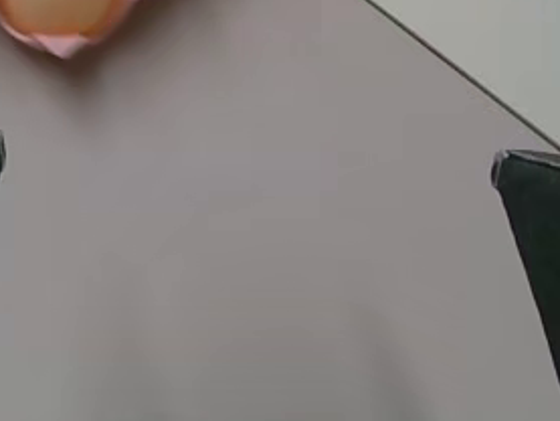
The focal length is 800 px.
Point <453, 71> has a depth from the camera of 33.4 cm.
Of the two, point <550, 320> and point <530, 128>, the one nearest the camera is point <550, 320>.
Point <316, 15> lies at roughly 32.7 cm from the camera.
